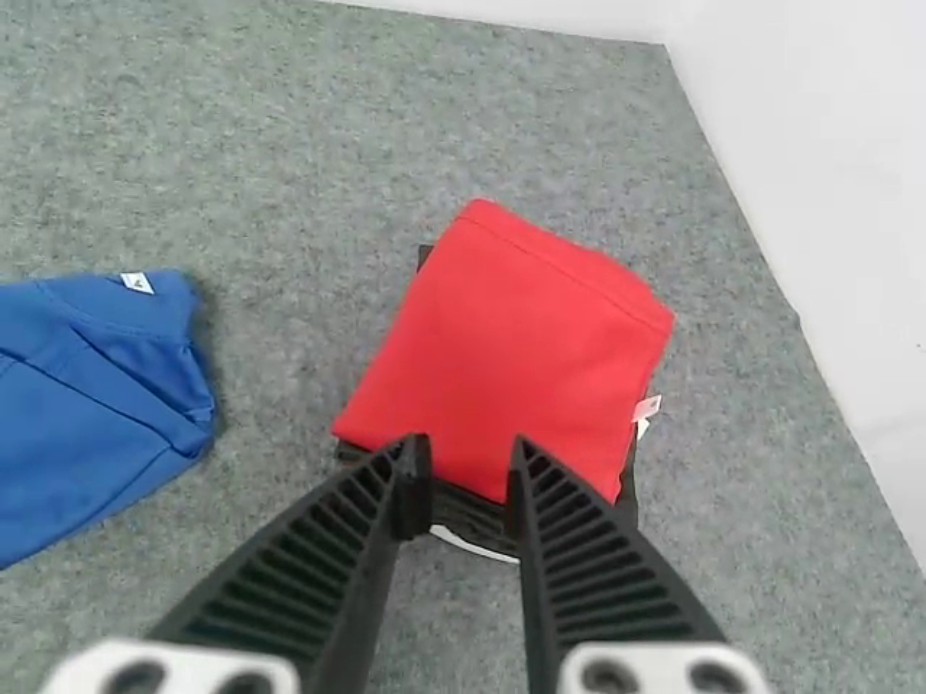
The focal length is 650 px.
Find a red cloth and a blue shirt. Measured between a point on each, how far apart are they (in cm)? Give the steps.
Red cloth: pixel (523, 333), depth ≈ 35.3 cm
Blue shirt: pixel (107, 404), depth ≈ 31.4 cm
Offset across the image ≈ 20.5 cm
Depth offset = 35.3 − 31.4 = 3.9 cm
Straight-line distance = √(offset across the image² + depth offset²) = √(20.5² + 3.9²) = 20.9 cm
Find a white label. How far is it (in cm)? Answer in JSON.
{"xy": [133, 281], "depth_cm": 34.0}
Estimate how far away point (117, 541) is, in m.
0.300
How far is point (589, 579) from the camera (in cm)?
9.0
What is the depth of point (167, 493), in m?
0.315
